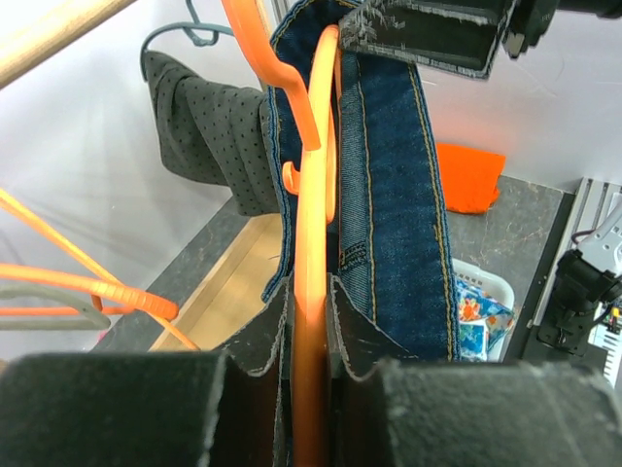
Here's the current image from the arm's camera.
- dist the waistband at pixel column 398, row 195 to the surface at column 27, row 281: 28 cm
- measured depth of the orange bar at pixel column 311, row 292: 12 cm
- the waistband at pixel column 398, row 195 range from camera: 20 cm
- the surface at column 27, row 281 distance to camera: 29 cm
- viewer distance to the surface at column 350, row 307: 11 cm
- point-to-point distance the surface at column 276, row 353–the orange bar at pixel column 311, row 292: 4 cm
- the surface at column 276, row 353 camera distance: 8 cm
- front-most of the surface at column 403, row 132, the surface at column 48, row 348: the surface at column 403, row 132
